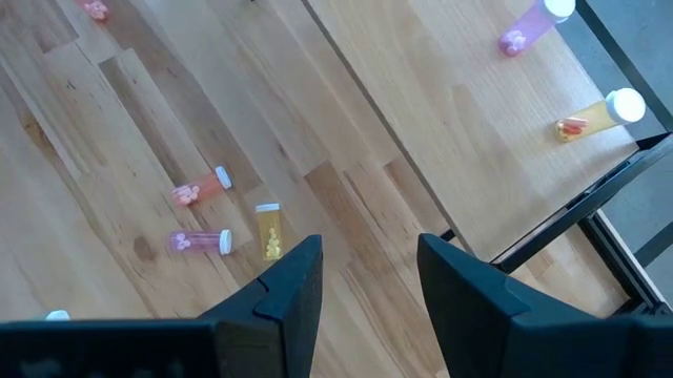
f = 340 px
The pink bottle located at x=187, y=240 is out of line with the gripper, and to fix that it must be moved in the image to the right.
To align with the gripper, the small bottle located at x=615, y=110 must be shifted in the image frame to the left.
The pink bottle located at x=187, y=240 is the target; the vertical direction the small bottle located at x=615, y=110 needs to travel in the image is down.
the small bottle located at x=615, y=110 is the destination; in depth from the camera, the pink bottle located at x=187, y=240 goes closer
